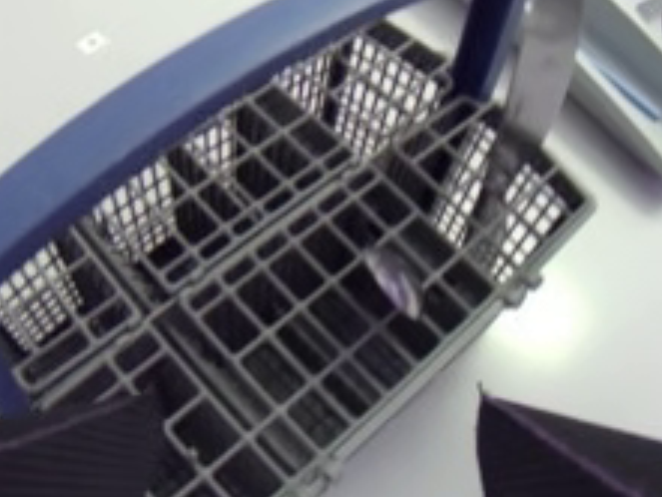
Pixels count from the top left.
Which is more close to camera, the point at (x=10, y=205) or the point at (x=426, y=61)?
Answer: The point at (x=10, y=205).
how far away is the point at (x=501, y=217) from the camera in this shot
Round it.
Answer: 0.25 m.
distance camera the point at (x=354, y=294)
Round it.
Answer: 0.24 m.
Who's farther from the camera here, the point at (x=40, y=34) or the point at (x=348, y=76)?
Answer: The point at (x=40, y=34).
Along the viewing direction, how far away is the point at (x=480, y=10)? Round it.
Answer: 0.24 m.
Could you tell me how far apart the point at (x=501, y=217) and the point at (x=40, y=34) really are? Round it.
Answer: 0.35 m.
